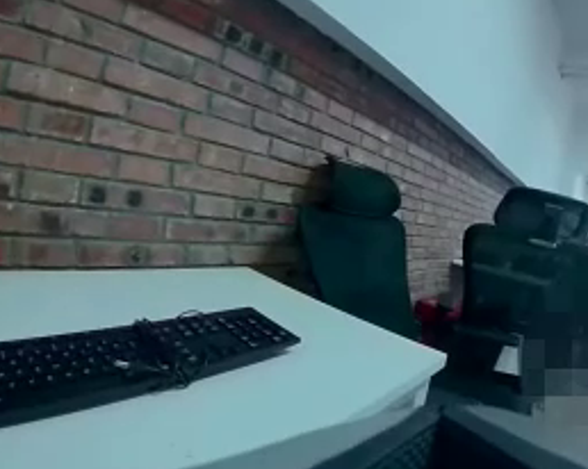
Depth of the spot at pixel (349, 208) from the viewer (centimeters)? 104.5 cm.
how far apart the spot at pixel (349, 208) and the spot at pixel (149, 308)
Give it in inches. 25.0 in.
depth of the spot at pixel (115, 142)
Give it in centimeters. 72.9 cm.
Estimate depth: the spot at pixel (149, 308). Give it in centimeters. 61.3 cm.
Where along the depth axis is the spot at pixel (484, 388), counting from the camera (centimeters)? 101.9 cm.
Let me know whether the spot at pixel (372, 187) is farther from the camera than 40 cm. Yep.
